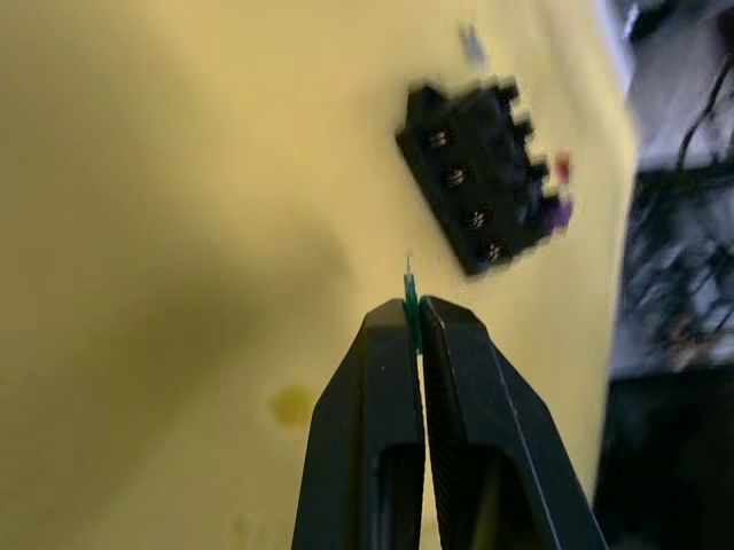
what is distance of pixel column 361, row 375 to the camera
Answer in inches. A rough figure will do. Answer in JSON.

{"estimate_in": 3}

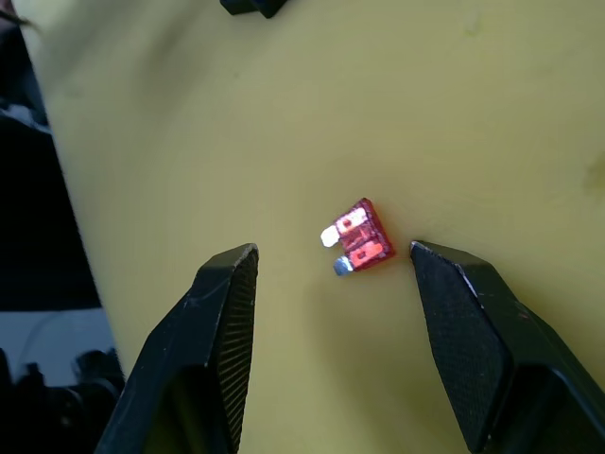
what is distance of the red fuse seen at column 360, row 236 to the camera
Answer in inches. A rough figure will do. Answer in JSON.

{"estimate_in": 4}

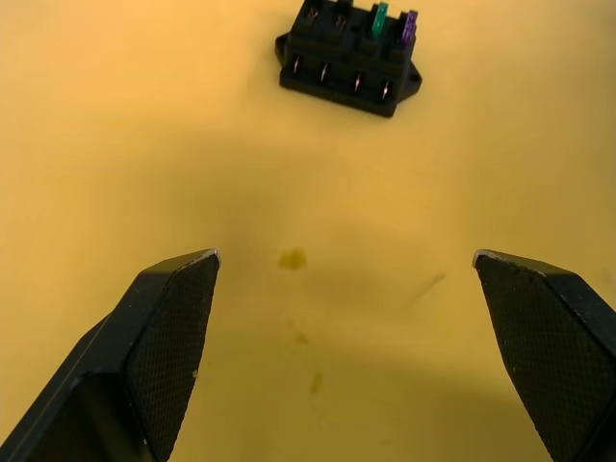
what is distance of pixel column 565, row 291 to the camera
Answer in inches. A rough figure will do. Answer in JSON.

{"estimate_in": 3}

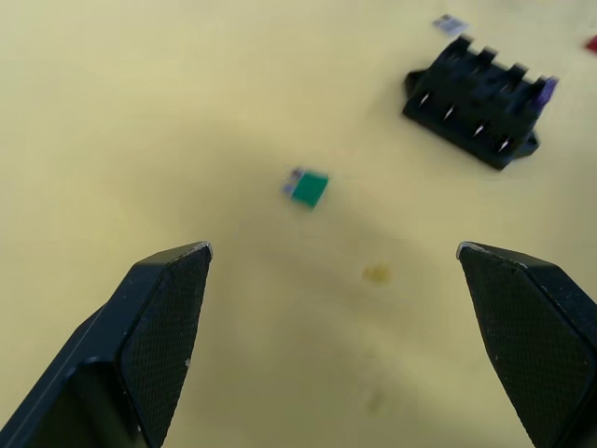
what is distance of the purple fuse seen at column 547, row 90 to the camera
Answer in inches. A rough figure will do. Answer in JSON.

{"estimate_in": 7}

